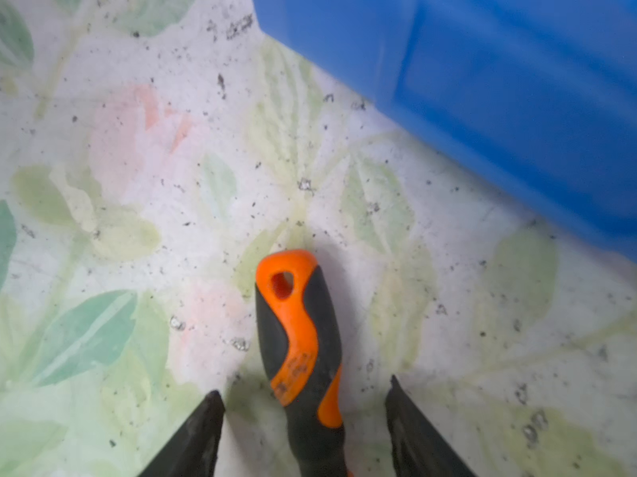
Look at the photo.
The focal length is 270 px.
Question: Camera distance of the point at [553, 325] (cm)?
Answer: 9.8 centimeters

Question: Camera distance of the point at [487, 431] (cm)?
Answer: 9.6 centimeters

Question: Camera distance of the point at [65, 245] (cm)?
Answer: 10.3 centimeters

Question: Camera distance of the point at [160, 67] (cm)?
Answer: 10.7 centimeters

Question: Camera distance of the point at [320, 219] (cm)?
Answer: 10.2 centimeters

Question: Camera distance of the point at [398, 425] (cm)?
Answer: 8.1 centimeters

